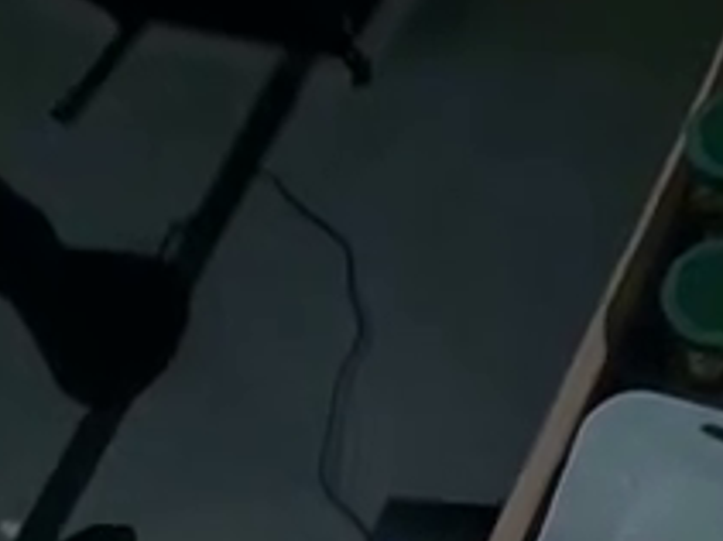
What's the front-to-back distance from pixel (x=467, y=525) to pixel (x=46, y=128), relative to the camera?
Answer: 131 centimetres.
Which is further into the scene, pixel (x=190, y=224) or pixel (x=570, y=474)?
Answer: Pixel (x=190, y=224).
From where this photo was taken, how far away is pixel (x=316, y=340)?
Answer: 173 centimetres.
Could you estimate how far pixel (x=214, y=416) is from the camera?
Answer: 174 centimetres.
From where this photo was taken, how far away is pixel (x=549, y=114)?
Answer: 175 centimetres.
